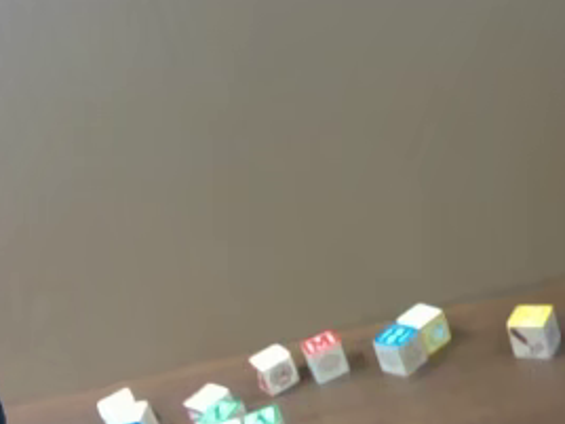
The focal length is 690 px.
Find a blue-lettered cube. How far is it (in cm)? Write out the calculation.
Pixel: (399, 353)
Opposite edges: (390, 328), (409, 375)
Span in pixels = √((409 − 390)² + (375 − 328)²) = 51 px
True span ≈ 4.1 cm
Distance from the camera = focal length × true span ÷ span in pixels = 690 × 4.1 ÷ 51 = 55.5 cm
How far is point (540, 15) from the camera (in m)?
0.580
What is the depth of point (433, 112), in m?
0.614
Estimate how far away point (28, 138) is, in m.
0.661
